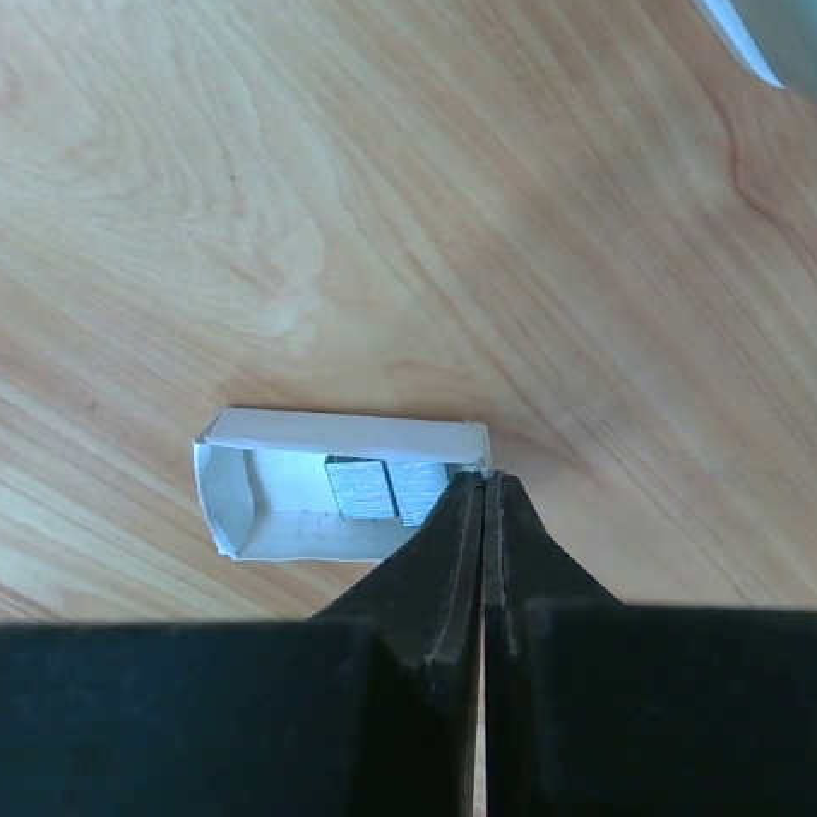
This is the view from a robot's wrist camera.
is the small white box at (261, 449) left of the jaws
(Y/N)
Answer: Y.
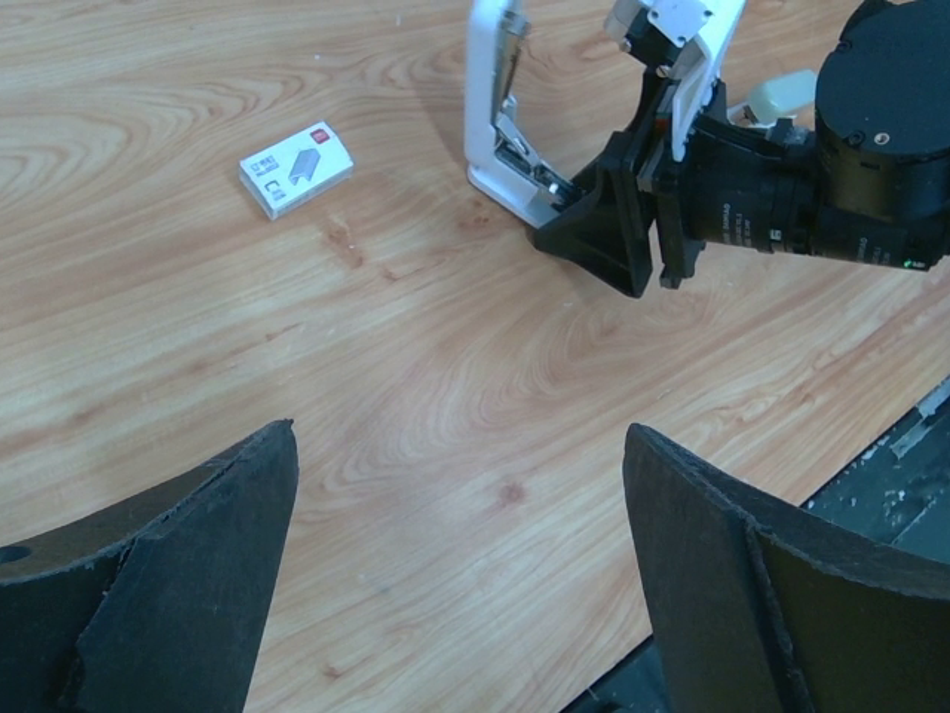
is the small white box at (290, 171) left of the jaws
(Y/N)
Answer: Y.
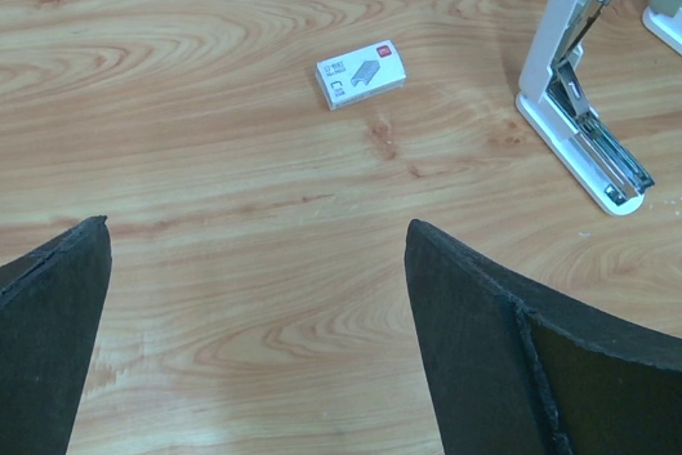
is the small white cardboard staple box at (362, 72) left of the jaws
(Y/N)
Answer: N.
